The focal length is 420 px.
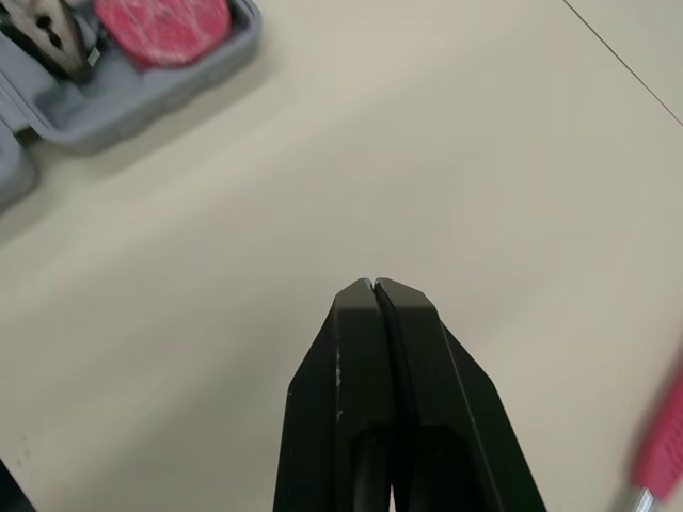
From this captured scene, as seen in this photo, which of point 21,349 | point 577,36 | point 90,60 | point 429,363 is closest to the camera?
point 429,363

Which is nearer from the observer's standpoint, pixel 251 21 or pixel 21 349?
pixel 21 349

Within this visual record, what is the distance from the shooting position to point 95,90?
0.197m

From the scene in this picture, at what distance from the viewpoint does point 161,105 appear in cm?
19.5

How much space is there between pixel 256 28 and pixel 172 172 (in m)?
0.081

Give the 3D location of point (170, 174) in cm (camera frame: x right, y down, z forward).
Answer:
(-8.2, -4.2, 19.8)

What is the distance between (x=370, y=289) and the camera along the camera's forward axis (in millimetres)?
87

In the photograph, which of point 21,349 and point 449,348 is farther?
point 21,349

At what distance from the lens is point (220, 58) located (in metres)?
0.196

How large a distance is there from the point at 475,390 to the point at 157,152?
188mm

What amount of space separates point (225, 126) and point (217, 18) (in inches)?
1.93

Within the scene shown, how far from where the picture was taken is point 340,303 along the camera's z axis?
7.8cm

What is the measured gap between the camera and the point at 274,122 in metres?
0.211

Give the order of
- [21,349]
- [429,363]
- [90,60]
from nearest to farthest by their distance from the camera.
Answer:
[429,363], [21,349], [90,60]

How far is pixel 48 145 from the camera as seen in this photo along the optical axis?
0.191 metres

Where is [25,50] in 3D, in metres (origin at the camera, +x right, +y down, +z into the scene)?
(-0.146, -0.098, 0.190)

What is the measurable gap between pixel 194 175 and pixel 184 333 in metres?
0.075

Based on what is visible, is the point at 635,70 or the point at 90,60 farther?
the point at 635,70

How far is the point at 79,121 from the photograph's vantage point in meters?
0.190

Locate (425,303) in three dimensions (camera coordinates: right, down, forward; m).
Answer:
(0.015, 0.008, 0.077)

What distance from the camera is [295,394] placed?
64 millimetres
